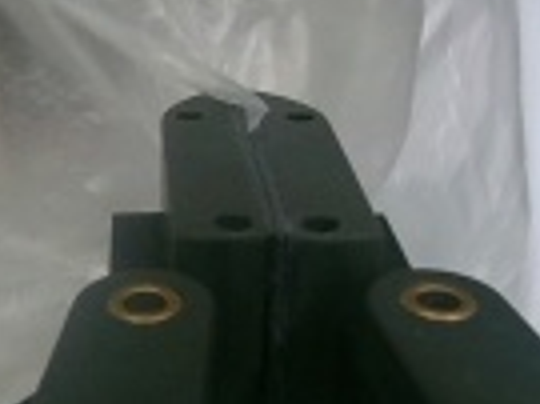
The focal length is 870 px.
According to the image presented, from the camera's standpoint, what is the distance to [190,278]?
3.32 inches

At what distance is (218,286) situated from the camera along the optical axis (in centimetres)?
8.4

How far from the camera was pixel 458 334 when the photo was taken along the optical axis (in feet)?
0.243

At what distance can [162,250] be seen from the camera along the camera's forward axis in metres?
0.090

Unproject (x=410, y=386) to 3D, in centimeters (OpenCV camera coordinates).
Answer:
(1.0, 1.4, 6.8)

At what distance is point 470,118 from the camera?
0.219m

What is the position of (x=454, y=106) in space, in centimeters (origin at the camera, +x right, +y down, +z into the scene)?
(4.5, -2.4, 22.0)

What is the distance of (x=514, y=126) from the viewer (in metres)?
0.220

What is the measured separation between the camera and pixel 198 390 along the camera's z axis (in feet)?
0.217

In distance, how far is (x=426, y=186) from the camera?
8.21 inches

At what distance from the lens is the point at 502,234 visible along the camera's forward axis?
0.678 ft

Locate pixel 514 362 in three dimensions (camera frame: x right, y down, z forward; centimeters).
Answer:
(1.9, 1.3, 7.1)
